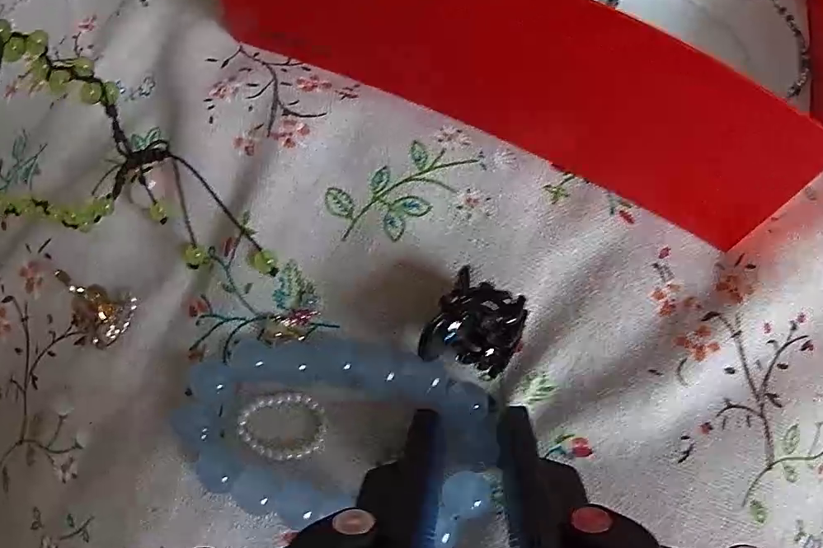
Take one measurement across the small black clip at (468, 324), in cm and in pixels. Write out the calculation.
Actual span: about 1.9 cm
Edge pixels: (439, 309), (515, 348)
Span in the image = sqrt((515 - 439)^2 + (348 - 309)^2) = 85 px
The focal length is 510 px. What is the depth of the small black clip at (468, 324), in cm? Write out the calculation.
Depth = focal length * actual span / span in the image = 510 * 1.9 / 85 = 11.4 cm
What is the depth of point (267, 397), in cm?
11.5
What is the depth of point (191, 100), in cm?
13.5
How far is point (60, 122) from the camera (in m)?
0.130
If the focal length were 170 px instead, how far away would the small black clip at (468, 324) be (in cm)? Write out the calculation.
Depth = focal length * actual span / span in the image = 170 * 1.9 / 85 = 3.8 cm
